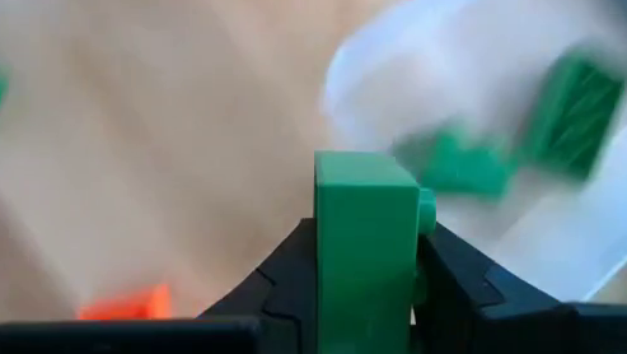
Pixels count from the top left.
Question: I'm checking: the point at column 131, row 166 further than 20 in from the camera?
A: Yes B: No
Answer: B: No

Question: Determine whether the point at column 417, row 70 is located at a distance greater than 16 in from the camera.
A: No B: Yes
Answer: A: No

Question: Distance, the point at column 417, row 70 to the point at column 65, row 155?
A: 22.2 in B: 12.3 in C: 6.8 in D: 39.9 in
Answer: C: 6.8 in

Question: Guess how far the point at column 65, row 155 is from the lens.
A: 3.5 in B: 7.4 in
Answer: B: 7.4 in

